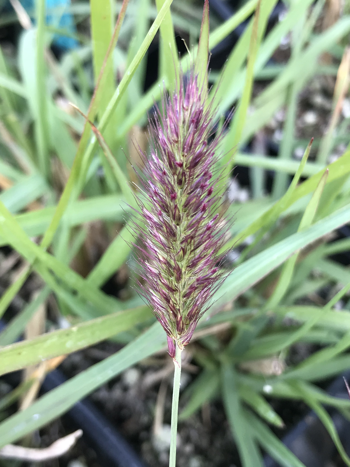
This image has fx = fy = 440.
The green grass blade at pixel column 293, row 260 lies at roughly 16 centimeters from the camera.
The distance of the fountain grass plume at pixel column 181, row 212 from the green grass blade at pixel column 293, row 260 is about 5 centimeters.
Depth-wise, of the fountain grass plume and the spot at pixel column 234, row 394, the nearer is the fountain grass plume.
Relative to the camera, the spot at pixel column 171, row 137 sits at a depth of 13 centimeters.
